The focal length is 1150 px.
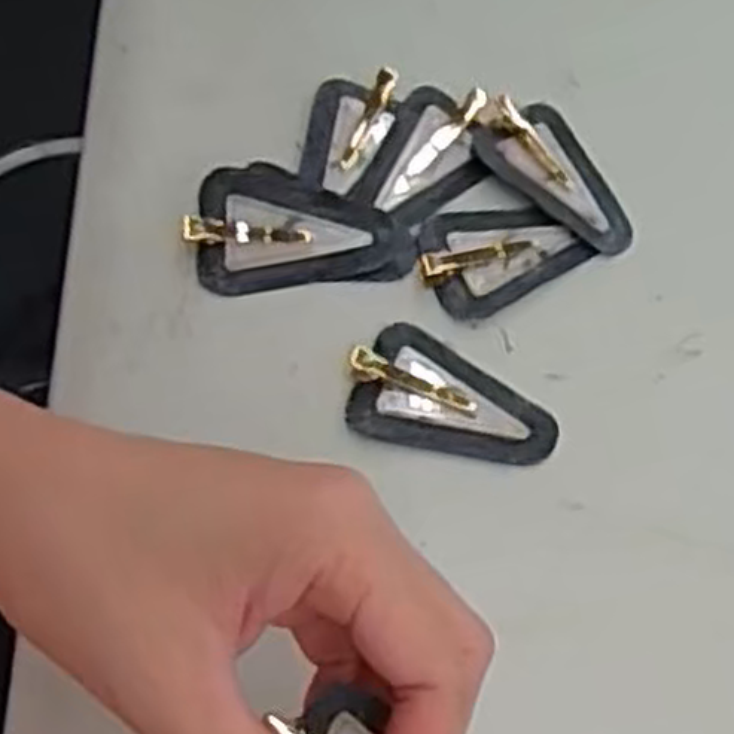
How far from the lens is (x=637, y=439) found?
0.382m

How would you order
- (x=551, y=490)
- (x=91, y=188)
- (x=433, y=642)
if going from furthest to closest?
(x=91, y=188)
(x=551, y=490)
(x=433, y=642)

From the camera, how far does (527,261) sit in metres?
0.406

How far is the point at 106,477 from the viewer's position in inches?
10.25

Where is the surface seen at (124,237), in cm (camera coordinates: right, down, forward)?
(-8.4, -4.5, 40.5)

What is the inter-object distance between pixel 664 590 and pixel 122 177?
23.3cm

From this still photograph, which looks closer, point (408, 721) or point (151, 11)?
point (408, 721)

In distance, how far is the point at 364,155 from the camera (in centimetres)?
41.8

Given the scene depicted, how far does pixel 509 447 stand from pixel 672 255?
0.318 feet

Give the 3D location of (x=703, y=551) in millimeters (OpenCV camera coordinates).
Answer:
(109, 60, 367)

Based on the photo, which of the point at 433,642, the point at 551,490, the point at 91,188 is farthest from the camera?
the point at 91,188

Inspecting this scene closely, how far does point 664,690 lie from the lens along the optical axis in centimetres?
34.5

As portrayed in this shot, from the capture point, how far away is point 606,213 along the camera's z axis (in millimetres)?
416

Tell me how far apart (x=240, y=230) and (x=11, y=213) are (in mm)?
655

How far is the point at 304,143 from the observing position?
16.86 inches

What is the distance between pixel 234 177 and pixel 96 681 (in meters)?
0.199

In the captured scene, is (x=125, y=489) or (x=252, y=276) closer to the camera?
(x=125, y=489)

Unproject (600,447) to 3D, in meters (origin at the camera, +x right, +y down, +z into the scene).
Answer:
(0.078, 0.027, 0.379)

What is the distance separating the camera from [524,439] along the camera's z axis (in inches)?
14.85

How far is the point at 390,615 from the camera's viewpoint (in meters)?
0.248

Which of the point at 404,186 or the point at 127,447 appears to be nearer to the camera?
the point at 127,447

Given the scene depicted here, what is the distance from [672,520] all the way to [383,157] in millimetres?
163
